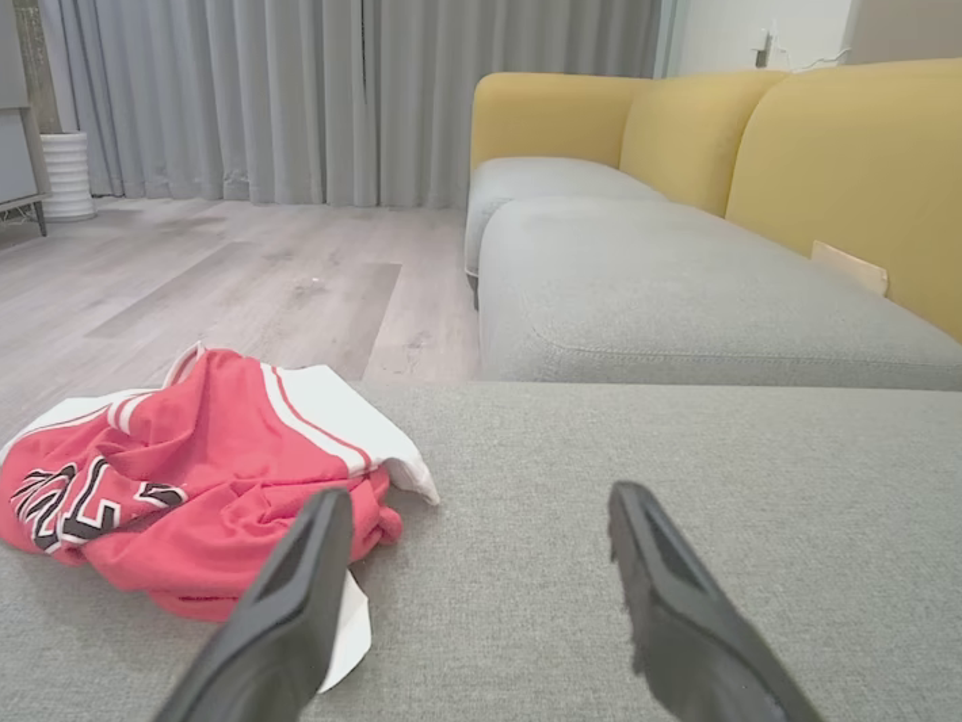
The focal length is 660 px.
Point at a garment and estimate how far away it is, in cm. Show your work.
Position in the image: (172, 463)
Endpoints: (46, 553), (373, 408)
Size in the image = sqrt((373 - 46)**2 + (553 - 408)**2) = 358 px
Actual size ~ 17.7 cm
Depth = focal length * actual size / size in the image = 660 * 17.7 / 358 = 32.6 cm
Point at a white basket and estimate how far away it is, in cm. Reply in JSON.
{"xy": [64, 145], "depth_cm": 284.6}
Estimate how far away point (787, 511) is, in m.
0.349
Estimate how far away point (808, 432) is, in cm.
44.1
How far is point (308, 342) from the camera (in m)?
1.701
